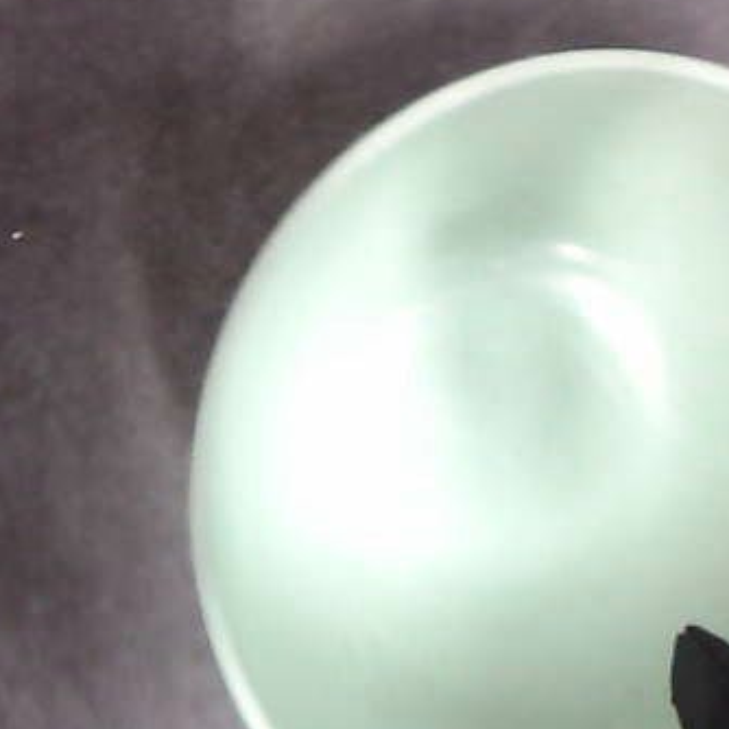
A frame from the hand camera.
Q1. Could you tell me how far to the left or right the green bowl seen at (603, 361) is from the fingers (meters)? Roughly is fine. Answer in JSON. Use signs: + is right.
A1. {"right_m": 0.06}

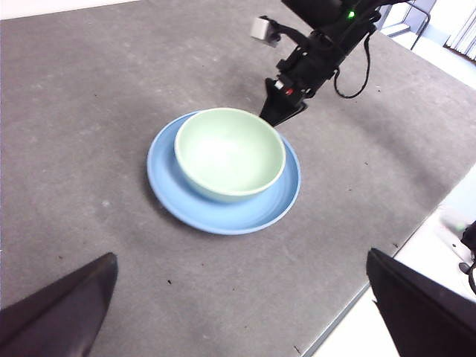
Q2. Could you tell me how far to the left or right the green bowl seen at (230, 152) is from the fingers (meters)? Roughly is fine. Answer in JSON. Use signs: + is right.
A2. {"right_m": -0.02}

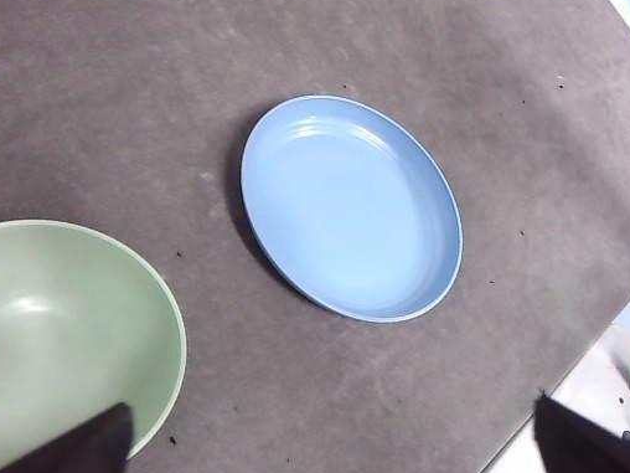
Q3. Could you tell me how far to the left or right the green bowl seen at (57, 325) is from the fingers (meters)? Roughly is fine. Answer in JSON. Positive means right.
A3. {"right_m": -0.16}

